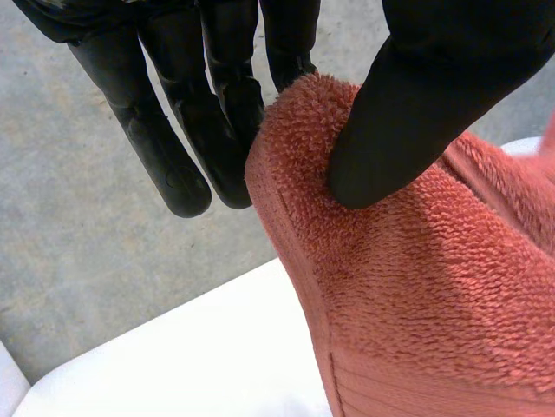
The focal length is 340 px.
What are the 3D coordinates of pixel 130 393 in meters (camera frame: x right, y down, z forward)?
(-0.196, 0.241, 0.447)

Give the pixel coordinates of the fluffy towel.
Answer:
(416, 287)

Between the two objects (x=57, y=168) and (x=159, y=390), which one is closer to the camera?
(x=159, y=390)

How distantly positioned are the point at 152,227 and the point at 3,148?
0.885ft

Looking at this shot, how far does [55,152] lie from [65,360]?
38.0cm

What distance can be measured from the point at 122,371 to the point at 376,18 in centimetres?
83.0

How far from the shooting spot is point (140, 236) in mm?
641

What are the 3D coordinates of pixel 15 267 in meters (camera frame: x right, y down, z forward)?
(-0.457, 0.097, 0.586)

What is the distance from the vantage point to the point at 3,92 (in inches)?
21.68

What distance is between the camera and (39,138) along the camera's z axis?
1.882ft

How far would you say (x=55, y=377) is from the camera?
582 millimetres

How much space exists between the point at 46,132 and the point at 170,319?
391 millimetres

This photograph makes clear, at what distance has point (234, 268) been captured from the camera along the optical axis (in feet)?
2.305

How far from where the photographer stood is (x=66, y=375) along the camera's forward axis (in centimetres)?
57.2

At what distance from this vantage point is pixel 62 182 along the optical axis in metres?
0.591

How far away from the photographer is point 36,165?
22.72 inches
